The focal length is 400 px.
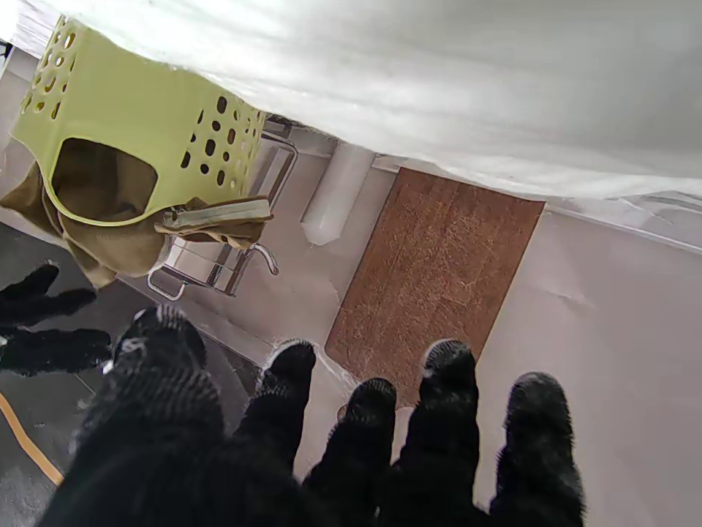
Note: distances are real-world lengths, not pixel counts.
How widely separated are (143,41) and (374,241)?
0.354 meters

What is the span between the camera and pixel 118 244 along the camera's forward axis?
0.293 metres

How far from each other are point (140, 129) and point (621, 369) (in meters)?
0.450

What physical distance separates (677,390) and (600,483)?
10.4 centimetres

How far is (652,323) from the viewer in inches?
14.56

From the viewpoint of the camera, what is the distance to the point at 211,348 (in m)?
0.532

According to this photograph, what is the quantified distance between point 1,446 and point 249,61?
2.931ft

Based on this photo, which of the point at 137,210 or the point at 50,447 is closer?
the point at 137,210

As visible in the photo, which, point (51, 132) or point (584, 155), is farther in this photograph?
point (51, 132)

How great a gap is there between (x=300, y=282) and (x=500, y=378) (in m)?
0.249

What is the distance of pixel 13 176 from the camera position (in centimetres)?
73.3

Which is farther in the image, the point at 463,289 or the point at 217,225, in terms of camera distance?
the point at 463,289

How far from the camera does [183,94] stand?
303 millimetres

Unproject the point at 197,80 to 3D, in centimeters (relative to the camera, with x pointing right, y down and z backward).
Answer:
(-12.0, -14.2, -30.8)

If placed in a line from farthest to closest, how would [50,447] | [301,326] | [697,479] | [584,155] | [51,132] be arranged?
[50,447] → [301,326] → [697,479] → [51,132] → [584,155]

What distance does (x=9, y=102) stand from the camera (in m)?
0.750

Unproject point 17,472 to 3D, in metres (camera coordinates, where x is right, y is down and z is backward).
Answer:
(-0.578, 0.361, -0.628)

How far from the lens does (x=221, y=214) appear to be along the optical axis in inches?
12.20

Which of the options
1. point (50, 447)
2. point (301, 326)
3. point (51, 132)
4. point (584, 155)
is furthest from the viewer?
point (50, 447)

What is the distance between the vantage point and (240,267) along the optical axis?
0.539 meters

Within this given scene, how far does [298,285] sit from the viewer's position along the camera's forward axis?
49.9cm

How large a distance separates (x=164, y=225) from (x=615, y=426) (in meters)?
0.423

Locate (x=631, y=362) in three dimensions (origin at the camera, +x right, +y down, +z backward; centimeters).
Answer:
(24.8, 8.9, -36.9)
